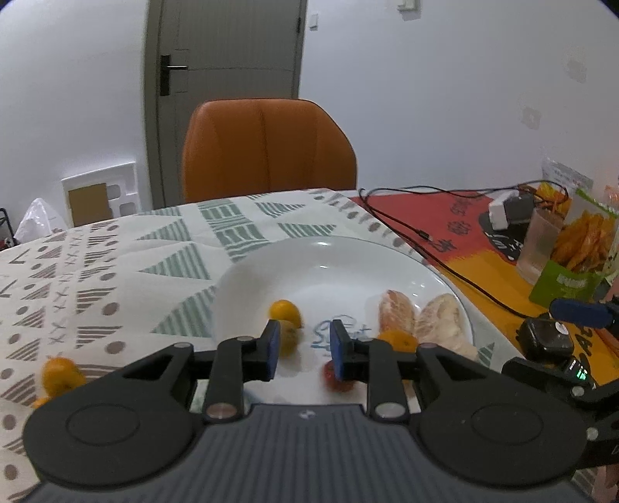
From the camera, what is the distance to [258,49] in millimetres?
1282

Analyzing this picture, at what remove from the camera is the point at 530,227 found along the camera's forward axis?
326 mm

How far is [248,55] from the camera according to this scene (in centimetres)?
128.0

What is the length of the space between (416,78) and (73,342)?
3.637ft

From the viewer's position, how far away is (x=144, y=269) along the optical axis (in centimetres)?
27.6

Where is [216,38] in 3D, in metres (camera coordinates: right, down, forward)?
(-0.481, -1.169, 1.147)

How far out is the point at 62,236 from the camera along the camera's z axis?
323mm

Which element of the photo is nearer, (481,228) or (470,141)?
(481,228)

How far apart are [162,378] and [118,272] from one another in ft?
0.831

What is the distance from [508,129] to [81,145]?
184.6 cm

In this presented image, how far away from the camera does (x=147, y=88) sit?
1.131 m

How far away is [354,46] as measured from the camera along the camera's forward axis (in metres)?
1.017

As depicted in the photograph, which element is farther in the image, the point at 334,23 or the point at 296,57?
the point at 296,57

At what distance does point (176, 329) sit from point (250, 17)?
1.679 meters

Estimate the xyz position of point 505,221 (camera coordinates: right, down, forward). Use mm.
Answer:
(389, -73, 461)

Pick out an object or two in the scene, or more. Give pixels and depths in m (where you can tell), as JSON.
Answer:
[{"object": "orange chair", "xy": [267, 151], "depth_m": 0.719}, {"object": "green snack bag", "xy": [577, 252]}, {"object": "white plate", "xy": [329, 263], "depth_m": 0.289}, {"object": "small red fruit", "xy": [332, 380]}, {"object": "glass", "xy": [542, 244]}, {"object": "black cable", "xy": [422, 235]}]

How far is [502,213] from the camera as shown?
0.460m

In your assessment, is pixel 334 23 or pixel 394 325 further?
pixel 334 23
